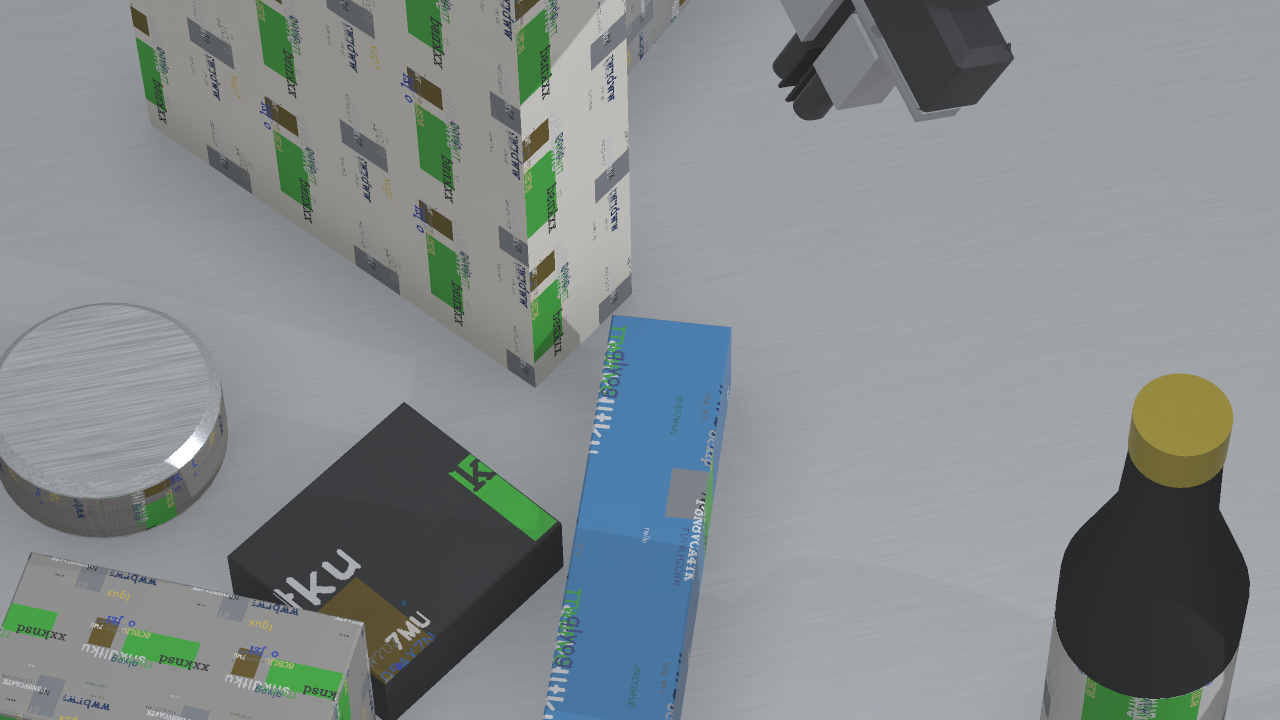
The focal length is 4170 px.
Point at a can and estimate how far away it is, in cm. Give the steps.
Pixel: (109, 420)
Opposite edges: (113, 303), (113, 537)
Size in pixels = 537 - 303 = 234 px
Physical size: about 8.7 cm
Depth = focal length * physical size / size in pixels = 4170 * 8.7 / 234 = 155.0 cm
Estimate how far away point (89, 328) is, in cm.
151.0
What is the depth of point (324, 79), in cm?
148.2
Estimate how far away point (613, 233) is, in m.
1.51
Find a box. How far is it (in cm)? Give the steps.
Pixel: (405, 553)
Opposite edges: (321, 475), (477, 645)
Size in pixels = sqrt((477 - 321)^2 + (645 - 475)^2) = 231 px
Physical size: about 8.2 cm
Depth = focal length * physical size / size in pixels = 4170 * 8.2 / 231 = 148.0 cm
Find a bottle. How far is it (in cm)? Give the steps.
Pixel: (1154, 574)
Opposite edges: (1070, 541), (1245, 564)
Size in pixels = sqrt((1245 - 1070)^2 + (564 - 541)^2) = 177 px
Physical size: about 5.5 cm
Depth = focal length * physical size / size in pixels = 4170 * 5.5 / 177 = 129.6 cm
